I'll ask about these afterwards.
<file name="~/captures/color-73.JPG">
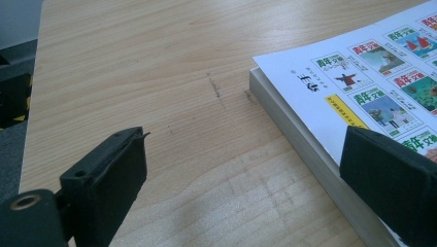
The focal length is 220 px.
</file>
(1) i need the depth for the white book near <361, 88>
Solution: 14.0 cm
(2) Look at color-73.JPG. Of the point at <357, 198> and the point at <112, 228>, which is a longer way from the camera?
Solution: The point at <357, 198>
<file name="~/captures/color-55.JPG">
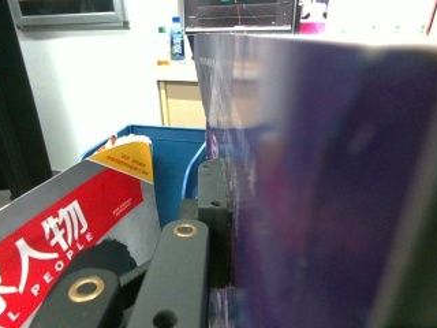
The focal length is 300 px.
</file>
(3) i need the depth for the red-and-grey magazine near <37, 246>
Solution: 18.0 cm
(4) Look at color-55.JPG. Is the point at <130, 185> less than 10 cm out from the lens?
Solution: No
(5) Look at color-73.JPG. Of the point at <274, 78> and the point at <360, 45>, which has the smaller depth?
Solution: The point at <274, 78>
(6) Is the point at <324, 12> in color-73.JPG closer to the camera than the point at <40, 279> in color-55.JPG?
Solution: No
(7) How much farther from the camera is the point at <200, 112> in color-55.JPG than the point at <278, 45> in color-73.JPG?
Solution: 125.5 cm
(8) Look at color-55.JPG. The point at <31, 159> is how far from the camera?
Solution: 149.2 cm
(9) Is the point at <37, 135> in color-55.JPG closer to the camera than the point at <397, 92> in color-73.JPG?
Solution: No
